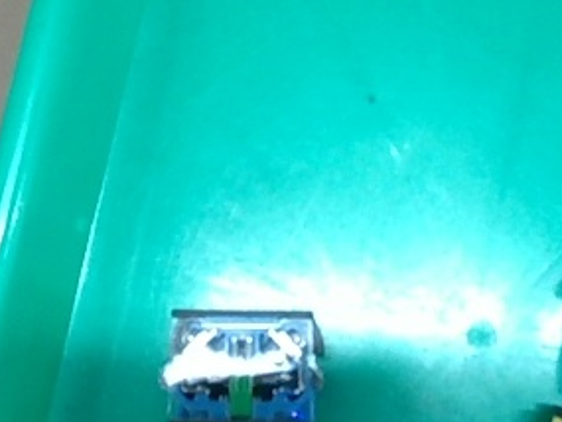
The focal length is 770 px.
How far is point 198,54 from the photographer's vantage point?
8.35 inches

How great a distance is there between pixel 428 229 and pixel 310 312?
0.04m

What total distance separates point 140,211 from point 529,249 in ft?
0.34

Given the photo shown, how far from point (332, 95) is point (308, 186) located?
0.084 ft

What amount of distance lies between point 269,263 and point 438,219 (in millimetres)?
46

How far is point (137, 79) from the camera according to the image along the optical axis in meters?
0.21

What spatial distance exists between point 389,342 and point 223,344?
0.05 metres

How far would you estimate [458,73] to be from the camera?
0.21 metres

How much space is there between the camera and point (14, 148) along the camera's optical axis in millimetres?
182

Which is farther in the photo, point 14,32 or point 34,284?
point 14,32

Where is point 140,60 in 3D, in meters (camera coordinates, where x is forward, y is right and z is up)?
(0.212, -0.038, 0.041)

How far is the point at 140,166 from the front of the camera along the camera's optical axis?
0.681 feet

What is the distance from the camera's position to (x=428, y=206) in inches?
7.95

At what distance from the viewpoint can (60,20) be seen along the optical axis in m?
0.19

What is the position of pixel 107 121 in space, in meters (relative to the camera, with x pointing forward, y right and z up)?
(0.207, -0.046, 0.024)

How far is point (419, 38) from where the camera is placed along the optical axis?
210 mm

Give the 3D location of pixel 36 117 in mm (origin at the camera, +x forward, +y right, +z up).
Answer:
(184, -58, 22)

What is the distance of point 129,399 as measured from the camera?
198mm

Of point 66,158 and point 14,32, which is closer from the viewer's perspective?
point 66,158
